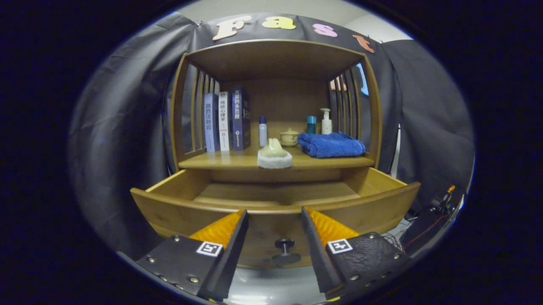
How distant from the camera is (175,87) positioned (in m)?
0.27

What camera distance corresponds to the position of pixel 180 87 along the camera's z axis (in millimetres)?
290

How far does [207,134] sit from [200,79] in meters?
0.27

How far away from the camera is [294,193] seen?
387 millimetres

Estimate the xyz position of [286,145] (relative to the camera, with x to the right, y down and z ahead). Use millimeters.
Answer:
(49, -57, 553)

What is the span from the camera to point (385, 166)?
0.84 meters

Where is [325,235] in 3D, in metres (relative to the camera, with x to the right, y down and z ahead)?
(0.039, 0.067, 0.085)

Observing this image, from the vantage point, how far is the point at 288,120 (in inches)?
25.02

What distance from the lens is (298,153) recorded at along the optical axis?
0.43 meters

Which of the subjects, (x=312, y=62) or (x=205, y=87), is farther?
(x=205, y=87)

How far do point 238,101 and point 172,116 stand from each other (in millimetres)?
248

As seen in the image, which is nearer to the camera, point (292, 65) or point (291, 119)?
point (292, 65)

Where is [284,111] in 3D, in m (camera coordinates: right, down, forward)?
(0.048, -0.254, 0.624)

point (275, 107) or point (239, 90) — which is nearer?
point (239, 90)

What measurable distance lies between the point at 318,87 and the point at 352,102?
0.26 meters

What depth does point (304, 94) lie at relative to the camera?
23.65 inches

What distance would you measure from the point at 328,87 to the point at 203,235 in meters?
0.76

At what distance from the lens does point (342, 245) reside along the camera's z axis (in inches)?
2.43

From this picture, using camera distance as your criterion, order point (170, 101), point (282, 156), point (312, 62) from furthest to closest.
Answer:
point (170, 101), point (312, 62), point (282, 156)

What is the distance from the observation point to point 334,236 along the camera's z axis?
8.1cm

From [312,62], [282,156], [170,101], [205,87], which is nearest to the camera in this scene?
[282,156]

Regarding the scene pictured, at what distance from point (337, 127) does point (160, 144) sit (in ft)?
2.95

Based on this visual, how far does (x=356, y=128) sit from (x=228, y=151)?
0.45 m
